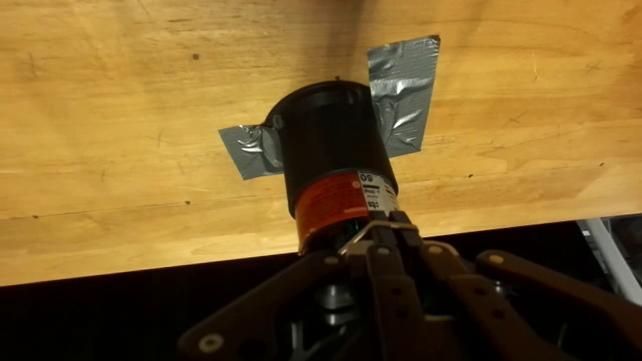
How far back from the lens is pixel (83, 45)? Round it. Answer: roughly 8 in
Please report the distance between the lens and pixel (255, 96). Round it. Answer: roughly 10 in
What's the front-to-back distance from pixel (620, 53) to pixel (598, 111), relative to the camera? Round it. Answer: roughly 2 in
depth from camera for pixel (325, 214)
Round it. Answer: roughly 8 in
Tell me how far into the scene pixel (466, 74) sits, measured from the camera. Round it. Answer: roughly 11 in
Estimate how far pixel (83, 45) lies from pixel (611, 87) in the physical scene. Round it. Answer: roughly 16 in
